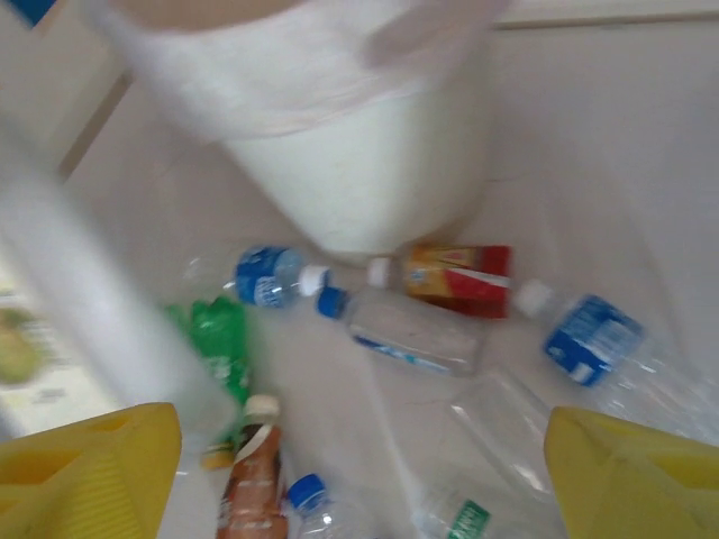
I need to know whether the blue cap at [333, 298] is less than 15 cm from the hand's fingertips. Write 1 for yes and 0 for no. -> 0
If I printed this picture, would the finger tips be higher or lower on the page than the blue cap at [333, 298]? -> lower
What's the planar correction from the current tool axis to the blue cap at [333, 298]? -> left by 2.8 cm / down by 14.3 cm
